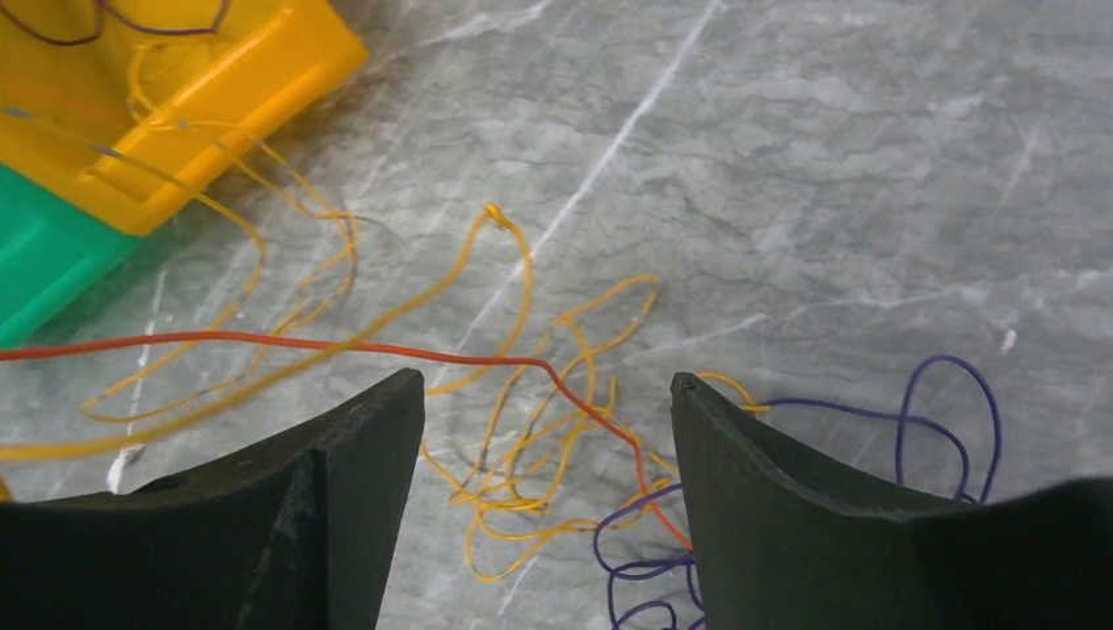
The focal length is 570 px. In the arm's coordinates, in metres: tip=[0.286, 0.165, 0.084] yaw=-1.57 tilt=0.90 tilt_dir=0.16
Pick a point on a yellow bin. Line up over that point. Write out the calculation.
Yellow bin: pixel (242, 78)
Where the gripper would land: (591, 362)
Gap right in the picture ≈ -0.118 m
Gap up in the picture ≈ 0.104 m
Picture right, in the arm's axes = (cos(yaw), sin(yaw)) = (cos(-1.57), sin(-1.57)) = (0.001, -1.000)
Picture up, in the arm's axes = (-sin(yaw), cos(yaw)) = (1.000, 0.001)
Move = gap right * picture right + gap up * picture up = -0.118 * (0.001, -1.000) + 0.104 * (1.000, 0.001) = (0.104, 0.118) m
Target = tip + move = (0.286, 0.165) + (0.104, 0.118) = (0.390, 0.283) m
Length of the move = sqrt(0.104^2 + 0.118^2) = 0.157 m
Already lined up (within 0.02 m)? 0.157 >= 0.02, so no
